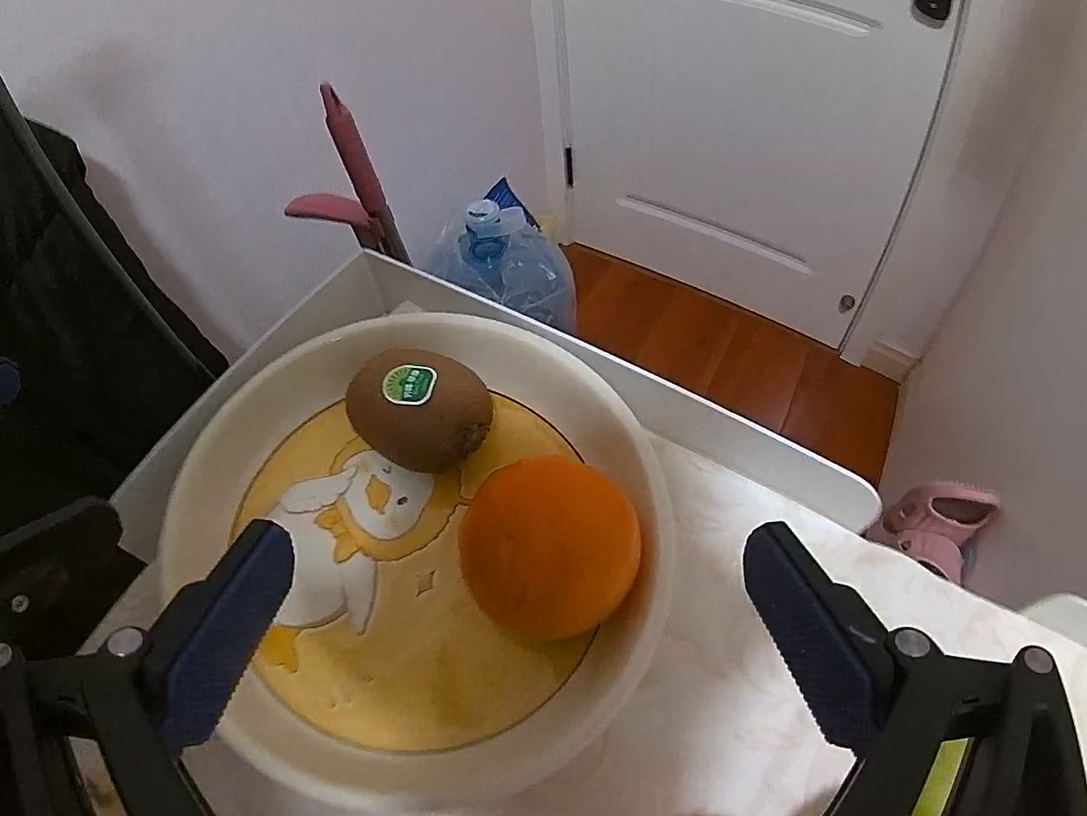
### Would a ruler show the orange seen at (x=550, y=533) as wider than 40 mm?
Yes

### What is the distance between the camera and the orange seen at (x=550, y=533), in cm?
Approx. 15.1 cm

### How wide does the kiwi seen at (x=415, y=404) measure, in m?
Approx. 0.058 m

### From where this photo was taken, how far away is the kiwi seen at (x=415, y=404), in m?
Approx. 0.195 m

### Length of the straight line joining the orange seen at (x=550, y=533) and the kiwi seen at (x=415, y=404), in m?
Approx. 0.074 m

